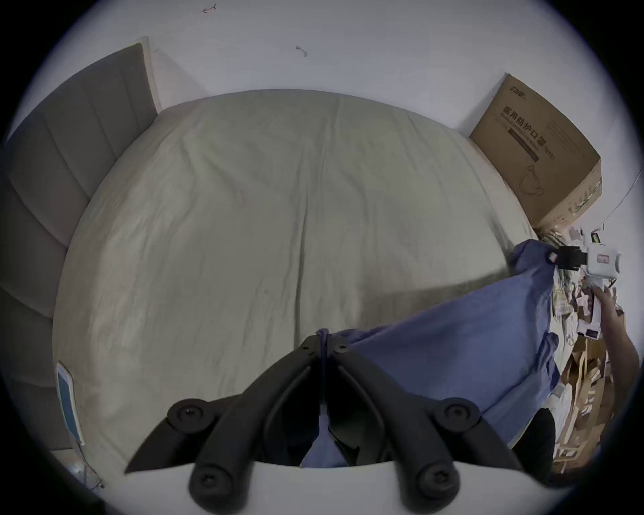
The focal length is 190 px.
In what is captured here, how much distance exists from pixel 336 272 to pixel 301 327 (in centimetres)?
7.7

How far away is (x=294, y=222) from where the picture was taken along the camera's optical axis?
0.823ft

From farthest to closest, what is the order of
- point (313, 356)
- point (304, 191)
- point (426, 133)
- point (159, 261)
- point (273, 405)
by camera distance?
point (426, 133) → point (304, 191) → point (159, 261) → point (313, 356) → point (273, 405)

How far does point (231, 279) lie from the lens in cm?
20.5

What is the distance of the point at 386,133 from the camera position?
42.5 cm

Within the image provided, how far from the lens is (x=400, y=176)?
1.111 ft

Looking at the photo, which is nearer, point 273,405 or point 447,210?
point 273,405

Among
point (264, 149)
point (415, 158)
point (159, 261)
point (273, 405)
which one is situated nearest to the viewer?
point (273, 405)

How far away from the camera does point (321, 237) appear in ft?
0.809

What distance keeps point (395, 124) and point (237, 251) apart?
1.936ft

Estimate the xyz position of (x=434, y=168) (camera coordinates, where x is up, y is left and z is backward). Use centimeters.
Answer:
(22.5, -27.9, -38.9)

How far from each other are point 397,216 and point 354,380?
271 millimetres

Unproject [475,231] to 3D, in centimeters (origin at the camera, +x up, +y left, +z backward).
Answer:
(5.7, -32.5, -31.7)

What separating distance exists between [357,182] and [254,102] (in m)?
0.459

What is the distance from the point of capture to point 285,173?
0.291 metres

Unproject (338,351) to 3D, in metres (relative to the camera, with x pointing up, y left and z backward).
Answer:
(-0.045, -0.008, -0.085)

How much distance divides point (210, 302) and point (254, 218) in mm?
124

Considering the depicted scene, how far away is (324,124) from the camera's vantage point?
1.290ft

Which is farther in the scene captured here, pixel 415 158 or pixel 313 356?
pixel 415 158

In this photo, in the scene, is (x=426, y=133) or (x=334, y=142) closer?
(x=334, y=142)

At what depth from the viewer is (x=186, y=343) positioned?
16.4 centimetres

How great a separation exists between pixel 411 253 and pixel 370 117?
471 mm

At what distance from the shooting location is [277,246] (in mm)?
232
